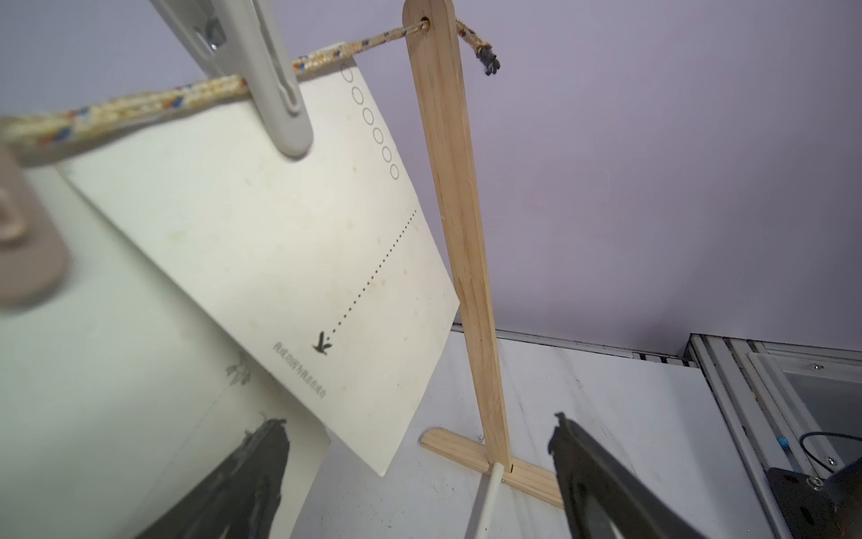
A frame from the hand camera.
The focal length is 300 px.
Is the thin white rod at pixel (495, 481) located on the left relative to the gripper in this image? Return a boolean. false
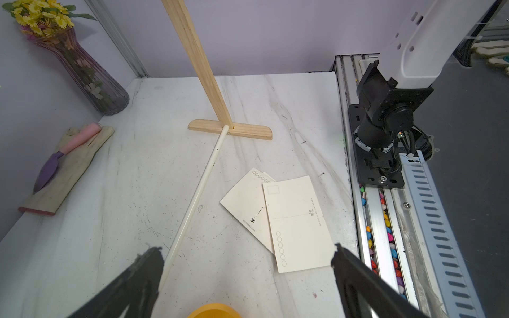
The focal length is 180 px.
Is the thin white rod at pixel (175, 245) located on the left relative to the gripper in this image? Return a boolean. true
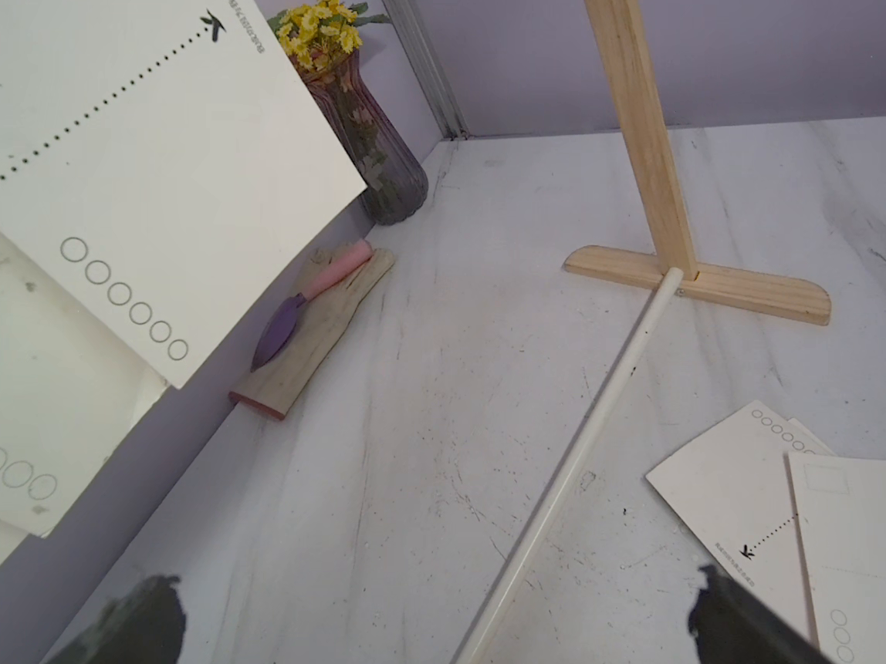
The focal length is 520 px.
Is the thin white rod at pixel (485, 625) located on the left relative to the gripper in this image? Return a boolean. false
